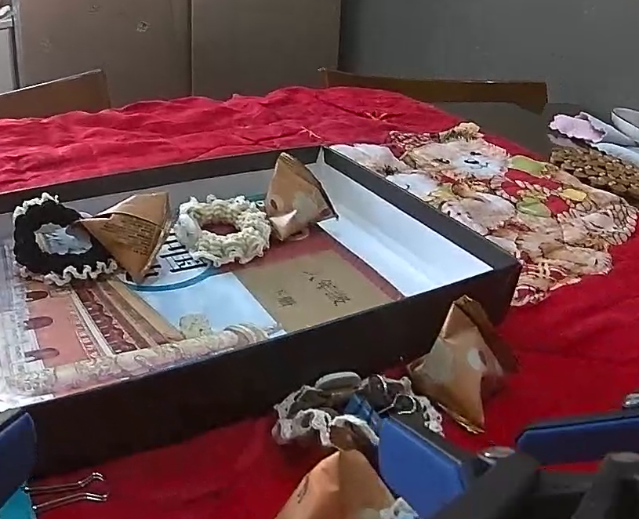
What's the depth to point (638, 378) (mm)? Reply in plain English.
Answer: I'd say 306 mm.
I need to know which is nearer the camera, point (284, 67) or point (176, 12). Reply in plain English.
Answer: Point (176, 12) is closer.
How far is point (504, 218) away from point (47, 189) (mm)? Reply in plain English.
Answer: That's roughly 363 mm.
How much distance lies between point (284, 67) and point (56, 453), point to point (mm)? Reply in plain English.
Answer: About 1546 mm, straight-line.
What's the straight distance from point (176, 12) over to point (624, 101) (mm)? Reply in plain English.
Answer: My estimate is 1093 mm.
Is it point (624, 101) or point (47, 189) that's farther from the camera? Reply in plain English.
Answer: I'd go with point (624, 101).
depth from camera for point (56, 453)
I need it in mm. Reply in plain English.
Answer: It's about 204 mm away.
